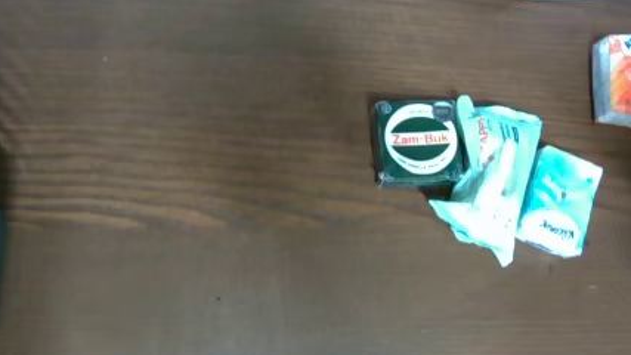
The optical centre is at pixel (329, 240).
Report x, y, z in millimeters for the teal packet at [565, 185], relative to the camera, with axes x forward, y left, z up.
(363, -178, 42)
